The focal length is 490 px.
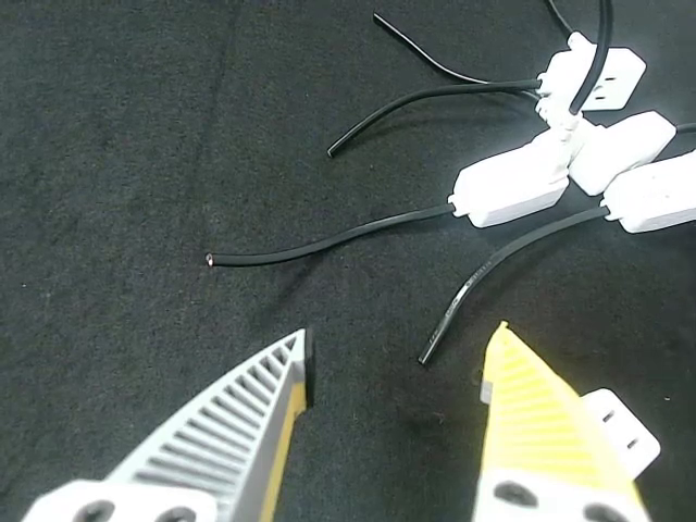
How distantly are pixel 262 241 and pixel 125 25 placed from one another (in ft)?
0.572

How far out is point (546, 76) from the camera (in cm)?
27.0

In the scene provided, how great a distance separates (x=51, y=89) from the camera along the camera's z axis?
0.274 metres

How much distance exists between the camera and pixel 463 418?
0.203m

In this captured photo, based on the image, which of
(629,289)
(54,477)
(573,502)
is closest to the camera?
(573,502)

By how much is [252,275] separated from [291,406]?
0.402ft

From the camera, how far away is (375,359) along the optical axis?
21.2cm

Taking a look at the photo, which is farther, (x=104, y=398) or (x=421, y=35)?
(x=421, y=35)

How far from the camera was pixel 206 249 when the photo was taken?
233mm

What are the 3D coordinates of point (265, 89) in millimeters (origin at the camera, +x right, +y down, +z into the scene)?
(-40, -95, 282)

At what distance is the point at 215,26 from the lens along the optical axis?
0.304 meters

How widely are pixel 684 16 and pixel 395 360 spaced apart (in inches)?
12.52

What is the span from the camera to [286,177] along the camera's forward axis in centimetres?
25.4

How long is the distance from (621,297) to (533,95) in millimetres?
123

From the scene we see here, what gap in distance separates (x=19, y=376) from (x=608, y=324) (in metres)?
0.254

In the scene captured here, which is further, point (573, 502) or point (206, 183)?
point (206, 183)

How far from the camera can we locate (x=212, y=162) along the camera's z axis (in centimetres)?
25.7

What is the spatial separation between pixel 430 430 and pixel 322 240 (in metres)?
0.096

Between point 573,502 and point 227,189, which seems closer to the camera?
point 573,502

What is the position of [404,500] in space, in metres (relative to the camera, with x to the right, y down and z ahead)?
(0.026, 0.092, 0.188)

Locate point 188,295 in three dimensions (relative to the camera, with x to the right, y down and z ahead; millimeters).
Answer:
(-66, 17, 222)

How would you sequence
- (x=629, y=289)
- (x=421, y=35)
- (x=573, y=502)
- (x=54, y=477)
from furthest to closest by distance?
(x=421, y=35), (x=629, y=289), (x=54, y=477), (x=573, y=502)

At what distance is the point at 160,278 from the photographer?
0.225 metres
